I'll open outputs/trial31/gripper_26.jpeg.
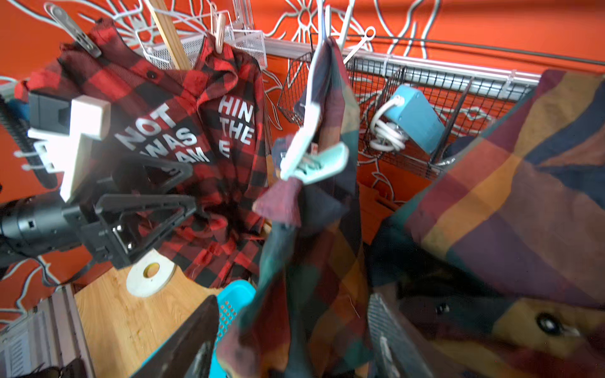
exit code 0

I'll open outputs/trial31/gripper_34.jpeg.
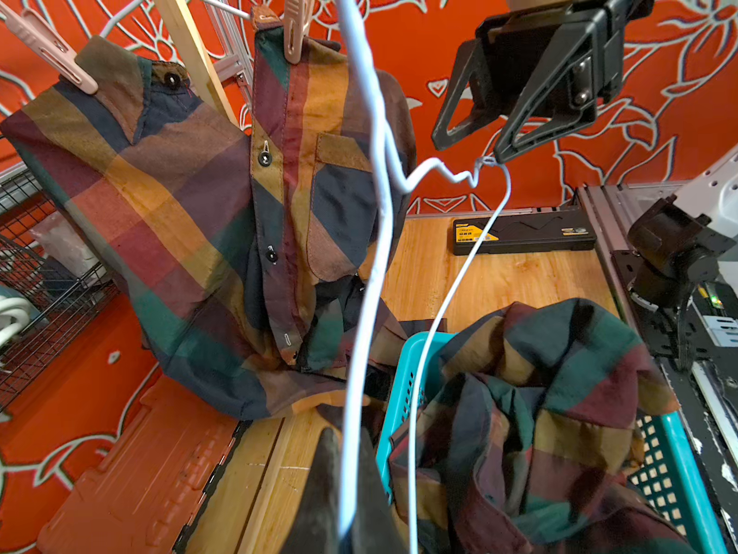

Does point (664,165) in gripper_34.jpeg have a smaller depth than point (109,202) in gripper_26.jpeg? no
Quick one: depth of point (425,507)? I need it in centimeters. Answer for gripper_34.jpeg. around 30.1 centimetres
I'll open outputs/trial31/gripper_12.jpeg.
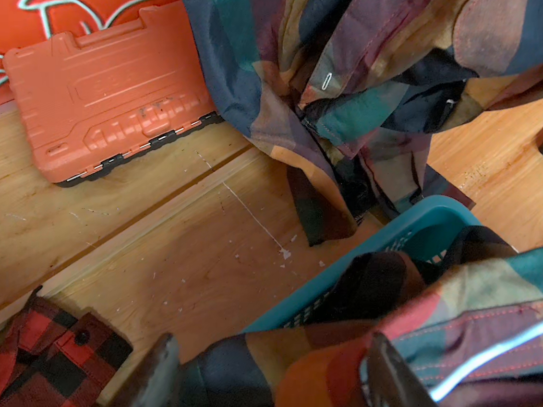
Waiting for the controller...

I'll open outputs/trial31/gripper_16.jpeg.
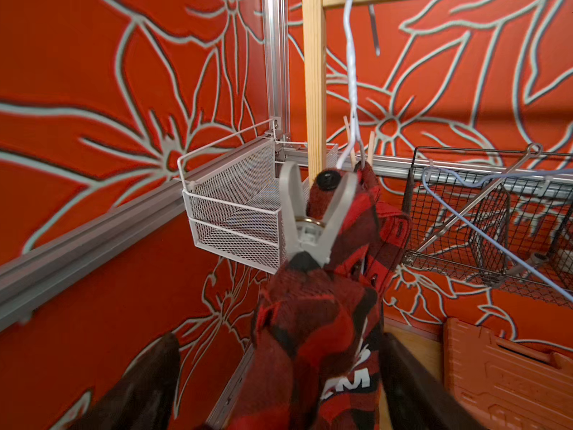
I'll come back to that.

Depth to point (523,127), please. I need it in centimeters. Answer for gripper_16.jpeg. around 38.1 centimetres
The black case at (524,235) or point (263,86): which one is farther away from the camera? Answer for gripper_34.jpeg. the black case at (524,235)
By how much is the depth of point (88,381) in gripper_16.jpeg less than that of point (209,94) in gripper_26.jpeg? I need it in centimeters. 12.6 centimetres
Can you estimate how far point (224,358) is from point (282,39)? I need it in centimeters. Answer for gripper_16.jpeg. around 62.1 centimetres
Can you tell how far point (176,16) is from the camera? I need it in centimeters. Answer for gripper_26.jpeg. around 51.6 centimetres
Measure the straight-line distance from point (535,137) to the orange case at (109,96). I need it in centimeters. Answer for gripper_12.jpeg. around 62.5 centimetres
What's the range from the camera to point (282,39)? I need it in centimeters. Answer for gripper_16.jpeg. around 44.9 centimetres
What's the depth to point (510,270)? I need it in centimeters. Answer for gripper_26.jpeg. around 17.1 centimetres
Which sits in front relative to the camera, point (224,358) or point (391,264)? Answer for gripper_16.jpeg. point (391,264)
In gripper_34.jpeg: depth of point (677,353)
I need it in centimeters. around 44.1 centimetres
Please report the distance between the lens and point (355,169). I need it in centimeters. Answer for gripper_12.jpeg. around 41.2 centimetres
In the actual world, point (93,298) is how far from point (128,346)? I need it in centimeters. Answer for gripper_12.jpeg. around 6.3 centimetres
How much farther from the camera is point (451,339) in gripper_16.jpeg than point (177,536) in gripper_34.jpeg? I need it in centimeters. 15.2 centimetres
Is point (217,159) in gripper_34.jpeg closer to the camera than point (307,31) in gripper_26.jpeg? yes
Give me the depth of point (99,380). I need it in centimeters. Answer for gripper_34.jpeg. around 45.8 centimetres
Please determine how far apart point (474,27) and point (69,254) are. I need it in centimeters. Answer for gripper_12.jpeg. around 42.4 centimetres
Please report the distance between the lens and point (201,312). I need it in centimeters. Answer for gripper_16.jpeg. around 42.7 centimetres
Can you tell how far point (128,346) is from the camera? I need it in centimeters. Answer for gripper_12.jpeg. around 34.6 centimetres
